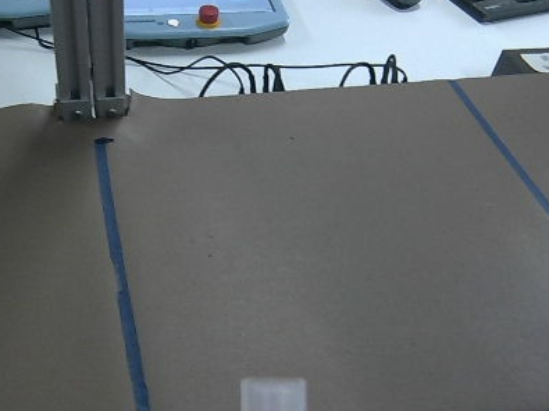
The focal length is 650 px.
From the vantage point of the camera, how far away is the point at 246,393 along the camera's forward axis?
158 millimetres

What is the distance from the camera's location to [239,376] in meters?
0.444

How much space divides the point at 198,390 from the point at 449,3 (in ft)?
2.952

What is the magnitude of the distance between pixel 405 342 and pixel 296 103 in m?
0.297

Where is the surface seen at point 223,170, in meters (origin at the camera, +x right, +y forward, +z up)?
(-0.047, 0.594, 0.033)

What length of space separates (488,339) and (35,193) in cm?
38.5

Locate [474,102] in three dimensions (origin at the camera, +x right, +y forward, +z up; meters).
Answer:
(0.219, 0.731, 0.113)

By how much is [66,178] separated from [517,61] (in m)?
0.614

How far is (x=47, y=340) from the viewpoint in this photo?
1.448ft

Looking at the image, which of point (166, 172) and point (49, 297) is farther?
point (166, 172)

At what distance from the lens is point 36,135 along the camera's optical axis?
0.592 metres

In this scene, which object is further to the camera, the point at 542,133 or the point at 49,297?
the point at 542,133

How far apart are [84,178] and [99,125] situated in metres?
0.074

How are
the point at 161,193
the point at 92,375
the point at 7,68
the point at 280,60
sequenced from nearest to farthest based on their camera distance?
the point at 92,375, the point at 161,193, the point at 7,68, the point at 280,60

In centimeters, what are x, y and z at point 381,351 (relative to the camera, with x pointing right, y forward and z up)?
(7.8, 47.7, -10.8)

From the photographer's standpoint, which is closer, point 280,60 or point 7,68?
point 7,68

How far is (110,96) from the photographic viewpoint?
23.75 inches

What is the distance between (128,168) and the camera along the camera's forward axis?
57.8 cm

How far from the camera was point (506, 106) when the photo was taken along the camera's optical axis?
28.85 inches

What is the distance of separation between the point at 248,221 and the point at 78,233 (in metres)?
0.142

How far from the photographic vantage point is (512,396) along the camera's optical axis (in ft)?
1.530

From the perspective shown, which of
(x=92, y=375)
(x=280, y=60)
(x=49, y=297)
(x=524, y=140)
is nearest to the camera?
(x=92, y=375)

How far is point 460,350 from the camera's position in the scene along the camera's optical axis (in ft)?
1.603
